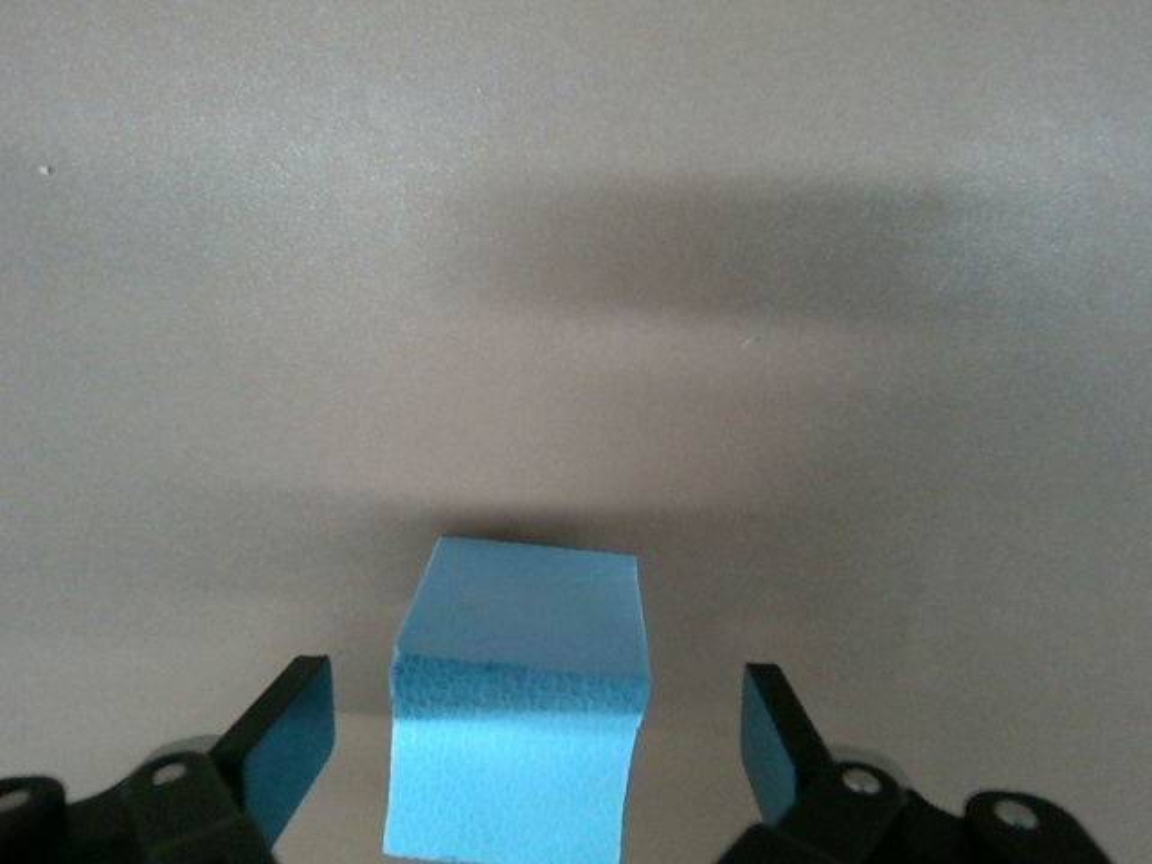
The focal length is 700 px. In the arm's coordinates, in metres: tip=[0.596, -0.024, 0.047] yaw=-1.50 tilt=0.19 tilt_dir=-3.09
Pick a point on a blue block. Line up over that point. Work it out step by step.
Blue block: at (522, 683)
Going straight down, the gripper lands at: (537, 703)
Gap right in the image ≈ -0.001 m
Gap up in the image ≈ 0.016 m
Image right, in the arm's axes = (cos(yaw), sin(yaw)) = (cos(-1.50), sin(-1.50)) = (0.071, -0.997)
Image up, in the arm's axes = (-sin(yaw), cos(yaw)) = (0.997, 0.071)
Move = gap right * image right + gap up * image up = -0.001 * (0.071, -0.997) + 0.016 * (0.997, 0.071) = (0.016, 0.002) m
Goal = tip + move = (0.596, -0.024) + (0.016, 0.002) = (0.612, -0.022) m
Distance to move = sqrt(0.016^2 + 0.002^2) = 0.016 m
Lined up already (within 0.02 m)? 0.016 < 0.02, so yes
